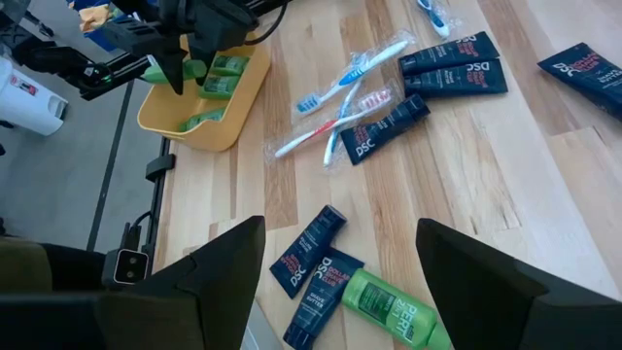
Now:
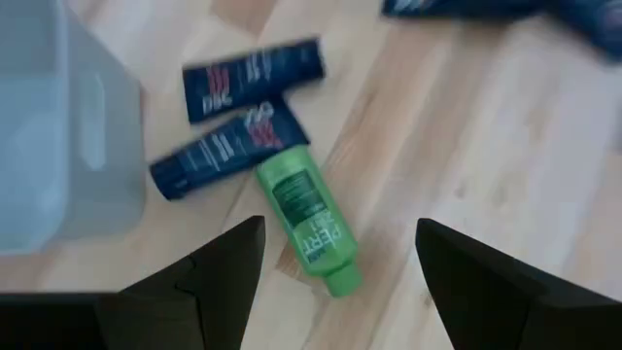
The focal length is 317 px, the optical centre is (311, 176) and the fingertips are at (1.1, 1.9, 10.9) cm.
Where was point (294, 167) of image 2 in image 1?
[362, 284]
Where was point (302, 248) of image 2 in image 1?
[399, 333]
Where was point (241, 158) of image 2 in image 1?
[330, 300]
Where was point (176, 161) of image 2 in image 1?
[295, 326]
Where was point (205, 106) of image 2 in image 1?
[293, 282]
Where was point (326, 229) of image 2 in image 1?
[404, 311]
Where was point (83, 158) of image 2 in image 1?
out of view
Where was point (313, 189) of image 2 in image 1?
[381, 290]
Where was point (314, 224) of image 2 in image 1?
[395, 312]
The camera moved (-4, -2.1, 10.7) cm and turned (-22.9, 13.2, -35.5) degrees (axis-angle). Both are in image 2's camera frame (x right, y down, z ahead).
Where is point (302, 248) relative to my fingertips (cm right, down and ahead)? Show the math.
Match in image 1: (399, 333)
Lens distortion: small
Corrected for the turn = (399, 333) rotated by (22.9, -13.2, 35.5) degrees = (264, 199)
Parallax in y = 199 − 248 = -49 px
Pixels from centre = 199 − 176 = 23 px
Depth = (focal length × move down − pixels from centre × move ahead) / parallax = (317 × (-2.1) − 23 × 10.7) / (-49) = (-665.7 − 246.1) / (-49) = -911.8 / (-49) = 18.6 cm
Right of the camera = (x − centre x) × depth / focal length = (302 − 311) × 18.6 / 317 = -0.5 cm
Down from the camera = (y − centre y) × depth / focal length = (248 − 176) × 18.6 / 317 = 4.2 cm
Offset = (right, down, depth) − fingertips = (-0.5, 4.2, 18.6) − (1.1, 1.9, 10.9) = (-1.6, 2.3, 7.7) cm
Would closing now pinch that exact spot? no
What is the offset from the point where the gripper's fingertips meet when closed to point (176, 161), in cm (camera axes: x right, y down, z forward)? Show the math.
Match in image 1: (295, 326)
Lens distortion: small
Corrected for the turn = (295, 326) rotated by (22.9, -13.2, 35.5) degrees = (182, 144)
Parallax in y = 144 − 161 = -17 px
Pixels from centre = 144 − 176 = -32 px
Depth = (focal length × move down − pixels from centre × move ahead) / parallax = (317 × (-2.1) − (-32) × 10.7) / (-17) = (-665.7 − (-342.4)) / (-17) = -323.3 / (-17) = 19.0 cm
Right of the camera = (x − centre x) × depth / focal length = (176 − 311) × 19.0 / 317 = -8.1 cm
Down from the camera = (y − centre y) × depth / focal length = (161 − 176) × 19.0 / 317 = -0.9 cm
Offset = (right, down, depth) − fingertips = (-8.1, -0.9, 19.0) − (1.1, 1.9, 10.9) = (-9.2, -2.8, 8.1) cm
Would closing now pinch that exact spot? no
